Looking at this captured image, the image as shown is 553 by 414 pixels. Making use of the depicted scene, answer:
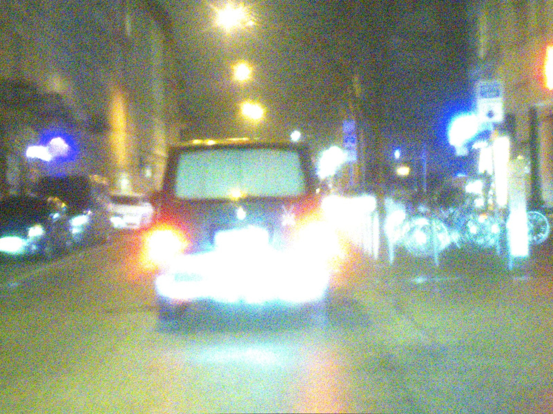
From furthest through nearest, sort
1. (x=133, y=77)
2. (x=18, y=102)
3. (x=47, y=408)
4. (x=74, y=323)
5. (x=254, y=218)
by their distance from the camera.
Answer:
1. (x=133, y=77)
2. (x=18, y=102)
3. (x=74, y=323)
4. (x=254, y=218)
5. (x=47, y=408)

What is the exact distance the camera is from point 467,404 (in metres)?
8.00

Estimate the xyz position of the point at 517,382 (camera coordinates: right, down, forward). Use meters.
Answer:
(1.79, 1.30, 8.81)

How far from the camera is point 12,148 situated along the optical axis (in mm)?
42084

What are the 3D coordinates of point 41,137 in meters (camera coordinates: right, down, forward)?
(-8.56, -2.51, 43.21)

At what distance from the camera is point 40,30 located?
47627 mm

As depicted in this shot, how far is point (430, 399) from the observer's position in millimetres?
8242

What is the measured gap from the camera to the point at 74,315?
14.1 m

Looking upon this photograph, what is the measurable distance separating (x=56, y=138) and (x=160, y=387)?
43.1m

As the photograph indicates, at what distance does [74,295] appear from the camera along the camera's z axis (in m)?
16.7

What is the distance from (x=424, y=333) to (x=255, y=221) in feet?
6.45

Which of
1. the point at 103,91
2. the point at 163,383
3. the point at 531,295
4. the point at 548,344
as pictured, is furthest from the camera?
the point at 103,91

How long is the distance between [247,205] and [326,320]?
1.49 m

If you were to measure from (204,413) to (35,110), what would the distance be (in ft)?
114

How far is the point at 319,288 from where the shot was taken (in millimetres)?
11623

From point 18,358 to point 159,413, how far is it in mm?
3425

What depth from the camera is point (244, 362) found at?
9760 millimetres

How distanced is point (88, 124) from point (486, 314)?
43.7 meters

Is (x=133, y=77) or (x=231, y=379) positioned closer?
(x=231, y=379)

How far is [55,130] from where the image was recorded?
5006cm

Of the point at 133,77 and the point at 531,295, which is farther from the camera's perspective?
the point at 133,77

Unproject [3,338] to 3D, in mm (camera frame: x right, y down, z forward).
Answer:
(-2822, 1354, 12306)

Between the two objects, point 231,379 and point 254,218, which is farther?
point 254,218
